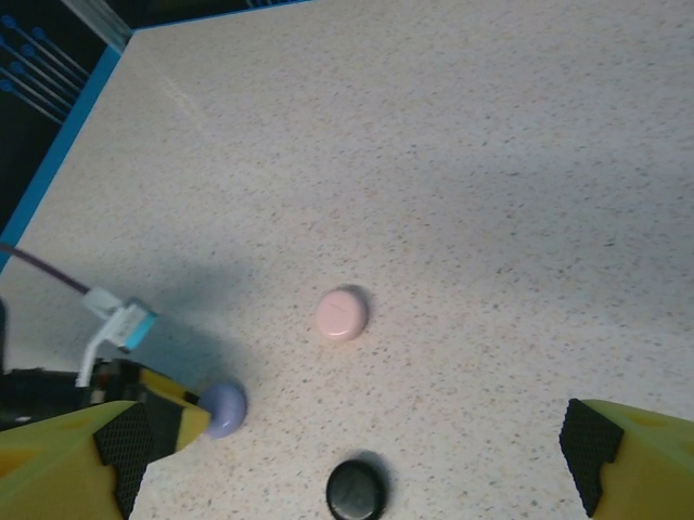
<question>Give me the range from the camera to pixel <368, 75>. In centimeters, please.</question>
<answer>Approximately 51.2 cm.</answer>
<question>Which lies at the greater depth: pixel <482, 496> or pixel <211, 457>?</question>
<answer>It would be pixel <211, 457>.</answer>
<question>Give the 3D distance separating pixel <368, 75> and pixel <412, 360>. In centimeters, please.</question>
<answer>Around 34.7 cm.</answer>
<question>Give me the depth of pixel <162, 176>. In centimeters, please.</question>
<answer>I'd estimate 58.5 cm.</answer>
